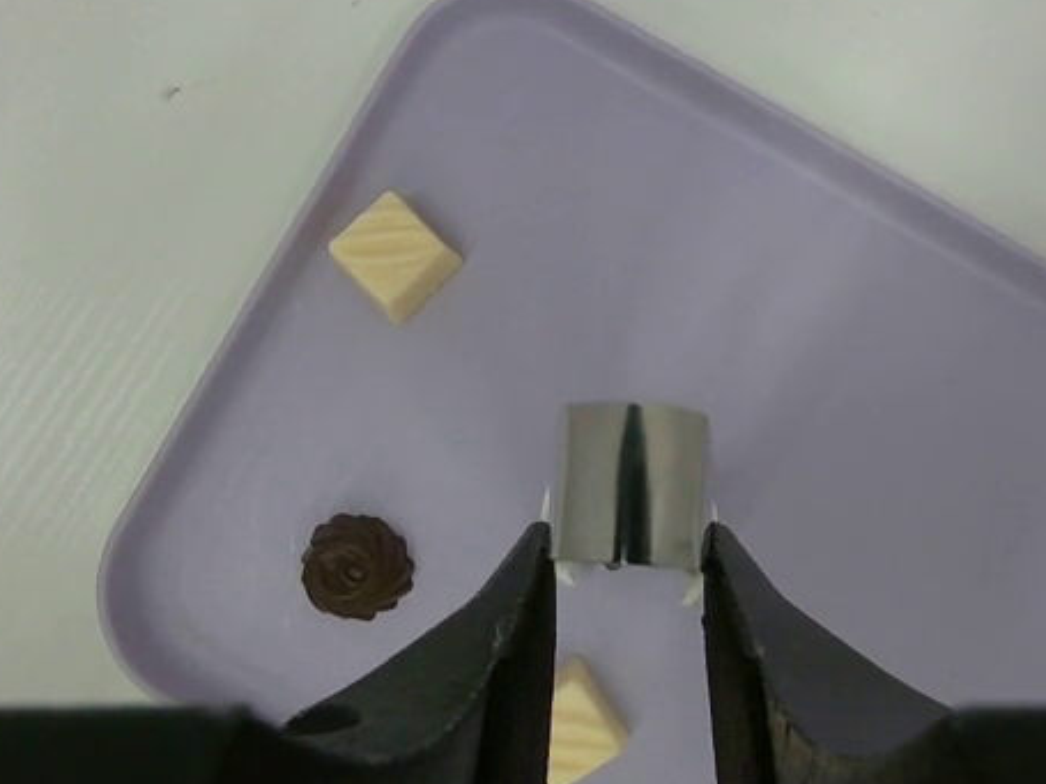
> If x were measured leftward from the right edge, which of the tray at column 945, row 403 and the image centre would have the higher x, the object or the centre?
the centre
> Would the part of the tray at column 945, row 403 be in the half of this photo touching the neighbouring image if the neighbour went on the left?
no
